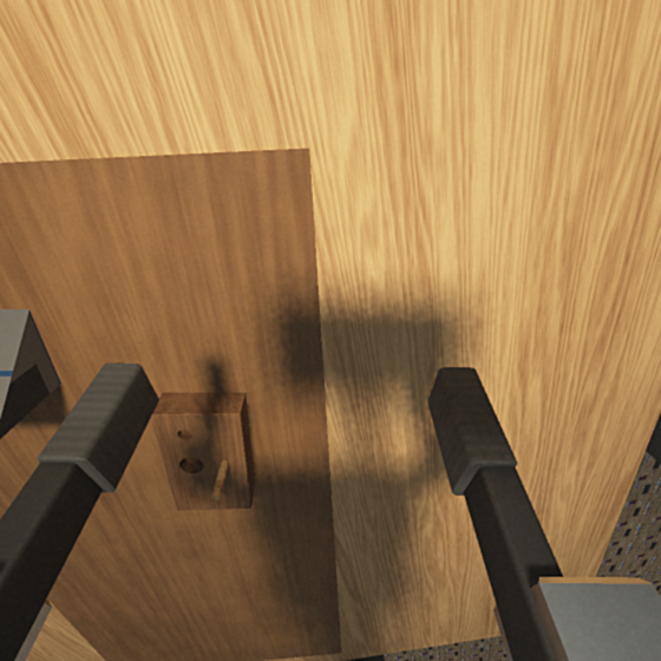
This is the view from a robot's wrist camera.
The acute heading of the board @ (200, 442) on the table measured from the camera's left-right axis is 88 deg.
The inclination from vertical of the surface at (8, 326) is 45 deg.
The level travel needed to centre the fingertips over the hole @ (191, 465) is 11 cm.
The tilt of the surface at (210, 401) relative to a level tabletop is 90 deg.
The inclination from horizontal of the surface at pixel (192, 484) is 0 deg.
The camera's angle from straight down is 29 deg.
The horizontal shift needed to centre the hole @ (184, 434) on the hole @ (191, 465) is 2 cm.
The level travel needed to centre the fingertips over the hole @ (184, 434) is 9 cm.
